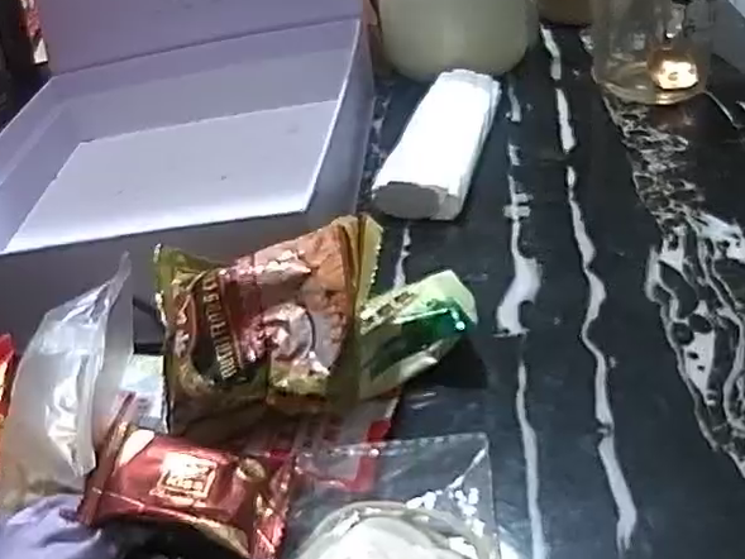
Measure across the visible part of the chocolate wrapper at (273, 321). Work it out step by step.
Physical size ≈ 5.6 cm
Endpoints: (261, 250), (288, 410)
Size in the image = √((288 - 261)² + (410 - 250)²) = 162 px
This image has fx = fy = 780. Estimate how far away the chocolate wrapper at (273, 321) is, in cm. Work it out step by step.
Distance = focal length · physical size / size in the image = 780 · 5.6 / 162 = 27.0 cm
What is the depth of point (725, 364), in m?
0.29
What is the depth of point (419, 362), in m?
0.29
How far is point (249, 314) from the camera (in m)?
0.26
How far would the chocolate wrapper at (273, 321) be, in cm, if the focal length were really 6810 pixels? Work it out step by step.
Distance = focal length · physical size / size in the image = 6810 · 5.6 / 162 = 235.4 cm
